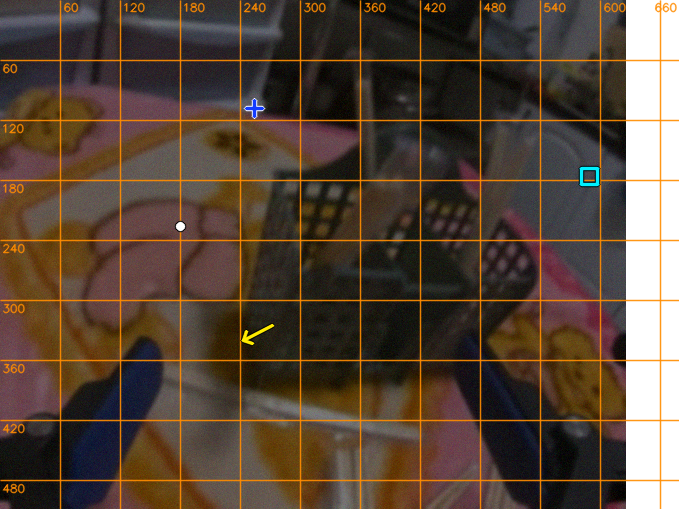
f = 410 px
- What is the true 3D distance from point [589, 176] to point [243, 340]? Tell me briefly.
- Around 162.5 centimetres, point to point.
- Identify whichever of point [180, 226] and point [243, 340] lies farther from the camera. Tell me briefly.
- Point [180, 226] is the more distant one.
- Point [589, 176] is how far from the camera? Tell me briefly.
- The depth is 135.3 centimetres.
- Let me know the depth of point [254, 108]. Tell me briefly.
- Close to 79.4 centimetres.
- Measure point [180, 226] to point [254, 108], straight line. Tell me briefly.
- ~51.3 centimetres
